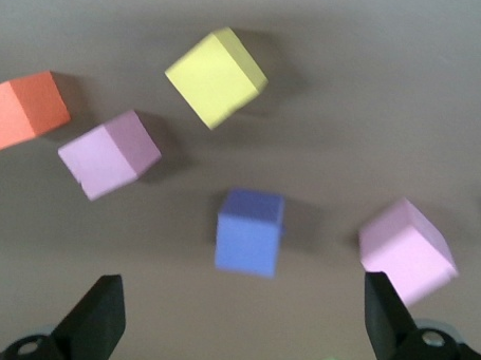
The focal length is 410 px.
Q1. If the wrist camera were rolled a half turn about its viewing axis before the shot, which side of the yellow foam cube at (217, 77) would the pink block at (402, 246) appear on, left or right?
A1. left

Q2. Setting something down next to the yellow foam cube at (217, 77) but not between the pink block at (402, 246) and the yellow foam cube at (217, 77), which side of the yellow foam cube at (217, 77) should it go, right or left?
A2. left

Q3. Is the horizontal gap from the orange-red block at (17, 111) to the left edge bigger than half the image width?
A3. no

